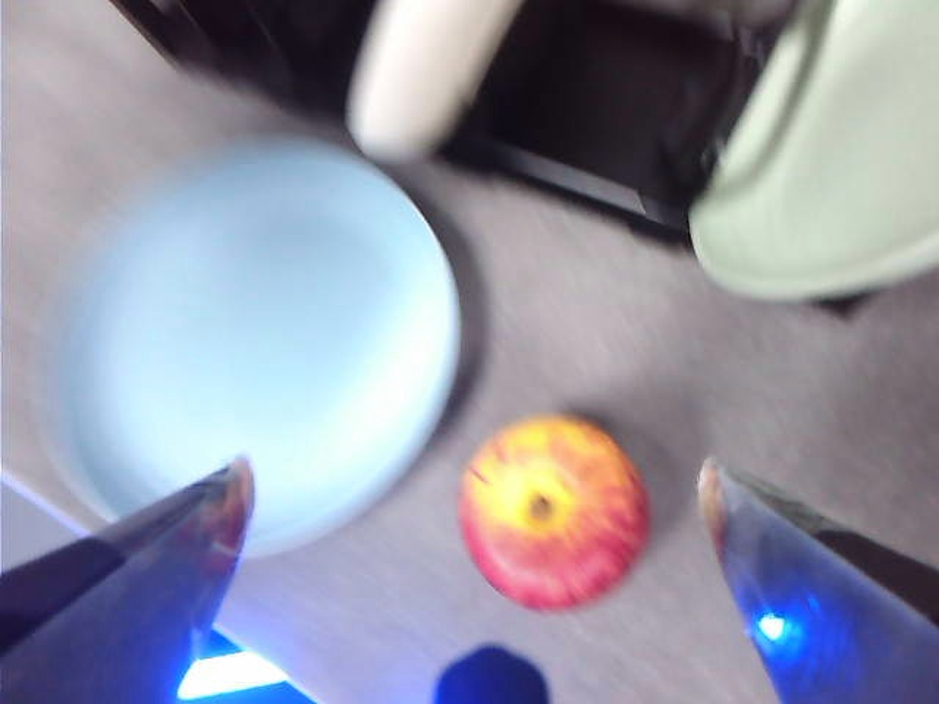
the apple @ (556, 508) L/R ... right
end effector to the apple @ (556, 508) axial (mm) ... 78
